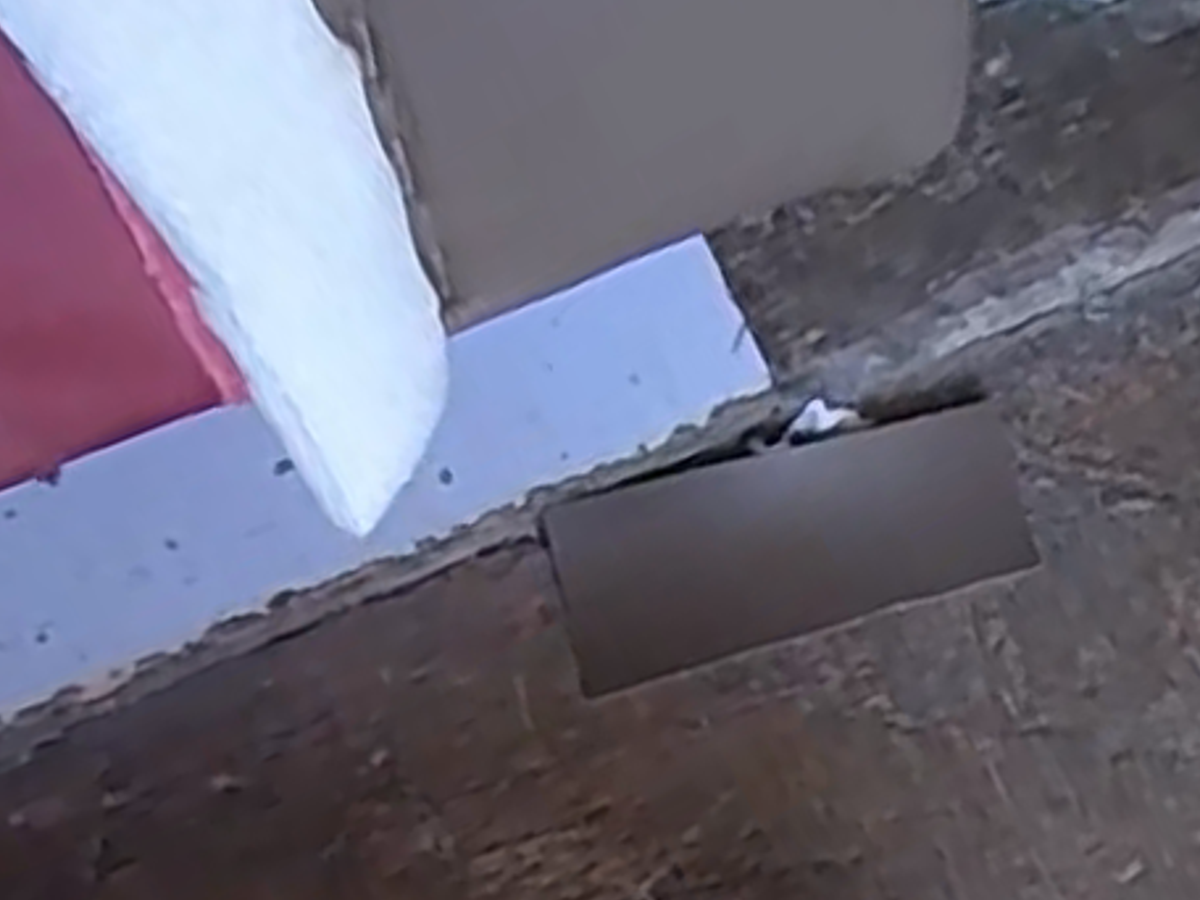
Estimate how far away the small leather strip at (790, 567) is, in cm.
52.4
